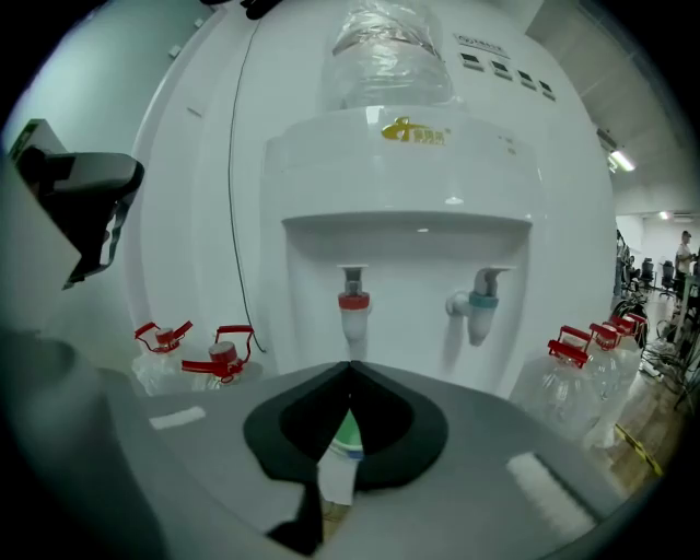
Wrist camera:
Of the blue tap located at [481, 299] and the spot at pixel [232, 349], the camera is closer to the blue tap located at [481, 299].
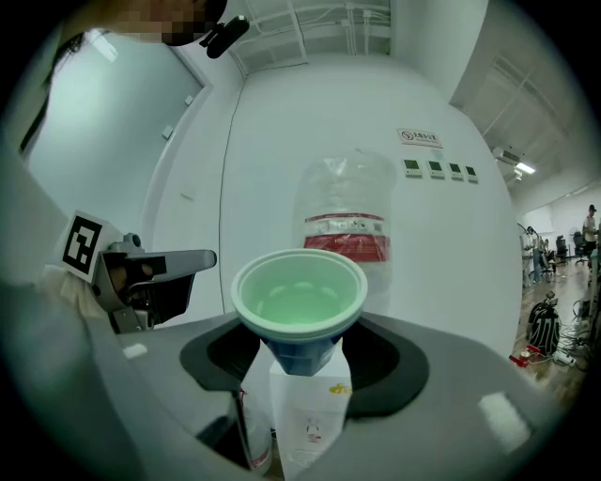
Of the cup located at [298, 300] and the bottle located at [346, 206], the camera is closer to the cup.
